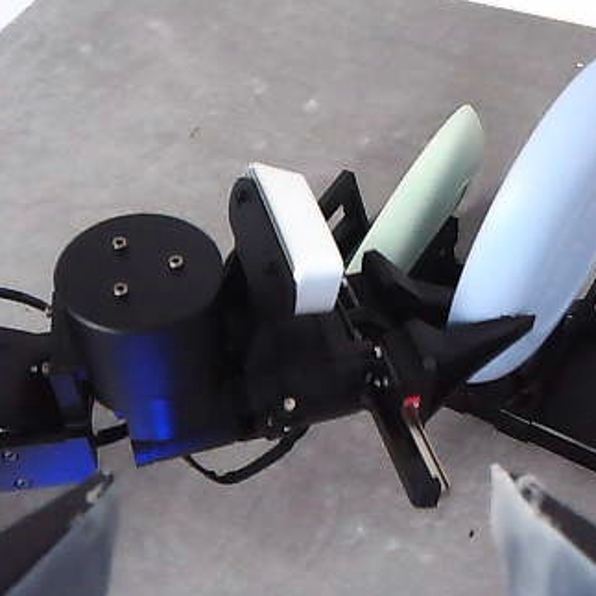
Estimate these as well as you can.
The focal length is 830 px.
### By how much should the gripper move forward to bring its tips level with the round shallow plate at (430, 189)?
roughly 380 millimetres

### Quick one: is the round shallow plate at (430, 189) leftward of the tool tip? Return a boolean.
false

